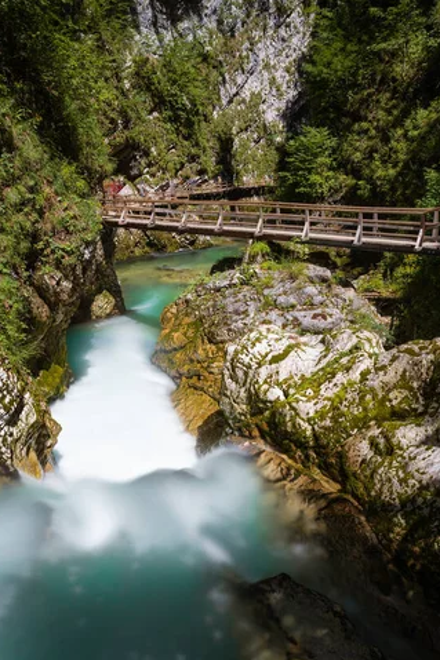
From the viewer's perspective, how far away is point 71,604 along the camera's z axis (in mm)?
4088

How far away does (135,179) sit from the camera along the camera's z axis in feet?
79.7

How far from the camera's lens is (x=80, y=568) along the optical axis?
4.56m

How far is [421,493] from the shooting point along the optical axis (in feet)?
14.4

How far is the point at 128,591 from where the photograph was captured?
4.37 meters

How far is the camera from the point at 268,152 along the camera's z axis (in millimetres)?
29900

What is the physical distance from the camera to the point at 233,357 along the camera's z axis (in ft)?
23.5

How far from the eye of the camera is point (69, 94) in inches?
435

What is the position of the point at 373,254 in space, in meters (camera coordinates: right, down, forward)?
(5.70, -2.78, 15.19)

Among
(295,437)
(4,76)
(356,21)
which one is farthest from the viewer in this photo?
(356,21)

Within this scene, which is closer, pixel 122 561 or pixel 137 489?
pixel 122 561

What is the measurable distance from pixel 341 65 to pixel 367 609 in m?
21.6

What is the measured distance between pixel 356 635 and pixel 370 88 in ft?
65.6

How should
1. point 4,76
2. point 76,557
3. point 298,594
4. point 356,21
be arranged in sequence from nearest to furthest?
point 298,594
point 76,557
point 4,76
point 356,21

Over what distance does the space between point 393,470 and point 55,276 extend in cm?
707

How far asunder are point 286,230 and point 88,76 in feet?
26.0

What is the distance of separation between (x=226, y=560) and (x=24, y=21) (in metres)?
11.9

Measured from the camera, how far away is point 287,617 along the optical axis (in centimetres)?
376

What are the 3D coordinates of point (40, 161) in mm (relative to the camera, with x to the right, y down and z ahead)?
(-3980, -3698, 8783)

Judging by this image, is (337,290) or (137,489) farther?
(337,290)

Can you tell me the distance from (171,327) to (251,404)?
5.25m

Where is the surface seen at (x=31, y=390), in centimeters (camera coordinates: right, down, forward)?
(-298, 97, 599)

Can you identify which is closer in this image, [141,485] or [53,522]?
[53,522]
